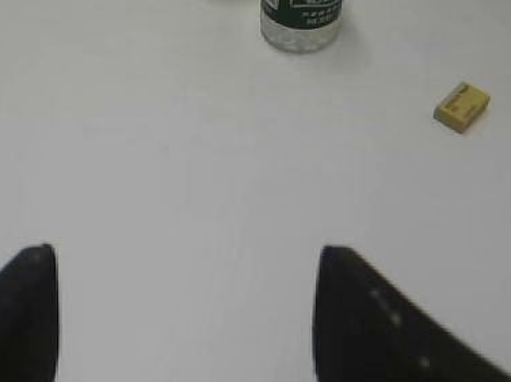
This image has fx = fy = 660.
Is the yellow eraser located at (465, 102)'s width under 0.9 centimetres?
Nope.

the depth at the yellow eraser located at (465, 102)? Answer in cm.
44.2 centimetres, roughly.

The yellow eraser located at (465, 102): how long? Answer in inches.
Roughly 1.3 inches.

